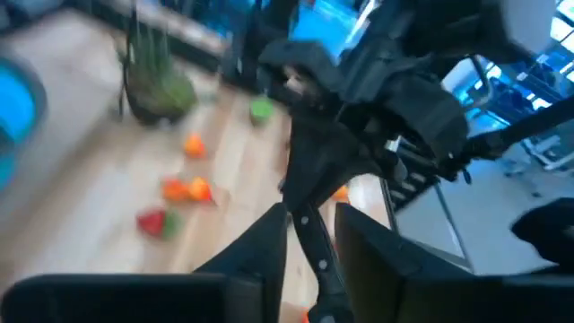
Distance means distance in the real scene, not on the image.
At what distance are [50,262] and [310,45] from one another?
329 millimetres

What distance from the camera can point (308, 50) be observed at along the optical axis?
0.573 feet

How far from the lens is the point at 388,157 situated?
0.873 feet

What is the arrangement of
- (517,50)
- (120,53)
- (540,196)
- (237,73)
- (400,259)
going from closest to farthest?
(400,259), (517,50), (120,53), (237,73), (540,196)

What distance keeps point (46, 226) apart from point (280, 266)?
0.353m

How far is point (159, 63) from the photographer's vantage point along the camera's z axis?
429mm

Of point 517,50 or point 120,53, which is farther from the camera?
point 120,53

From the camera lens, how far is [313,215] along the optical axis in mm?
219

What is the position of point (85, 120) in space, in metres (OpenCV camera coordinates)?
(-0.258, -0.055, 0.365)

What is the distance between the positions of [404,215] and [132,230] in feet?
6.375

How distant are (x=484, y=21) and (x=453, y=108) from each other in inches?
2.13

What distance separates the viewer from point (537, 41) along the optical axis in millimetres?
180

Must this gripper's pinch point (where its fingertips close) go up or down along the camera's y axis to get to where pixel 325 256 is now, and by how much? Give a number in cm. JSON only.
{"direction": "down", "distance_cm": 4.5}

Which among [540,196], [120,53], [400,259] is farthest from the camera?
[540,196]

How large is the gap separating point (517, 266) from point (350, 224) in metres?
2.828

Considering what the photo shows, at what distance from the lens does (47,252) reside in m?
0.296

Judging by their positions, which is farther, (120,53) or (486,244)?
(486,244)

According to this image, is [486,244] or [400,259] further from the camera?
[486,244]

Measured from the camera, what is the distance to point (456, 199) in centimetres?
250.4

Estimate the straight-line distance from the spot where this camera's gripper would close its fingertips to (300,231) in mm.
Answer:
113

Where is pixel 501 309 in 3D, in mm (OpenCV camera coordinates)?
(26, 18, 35)

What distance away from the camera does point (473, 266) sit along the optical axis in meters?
1.972

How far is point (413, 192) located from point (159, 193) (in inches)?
27.13

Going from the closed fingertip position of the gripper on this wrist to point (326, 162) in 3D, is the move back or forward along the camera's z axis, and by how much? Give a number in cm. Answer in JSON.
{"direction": "forward", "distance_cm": 11.6}

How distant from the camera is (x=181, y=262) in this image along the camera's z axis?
35.1cm

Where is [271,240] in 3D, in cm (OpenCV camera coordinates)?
(-0.4, 1.9, 7.3)

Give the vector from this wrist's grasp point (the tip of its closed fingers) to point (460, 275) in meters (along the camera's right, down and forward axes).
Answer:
(0.024, 0.003, -0.053)
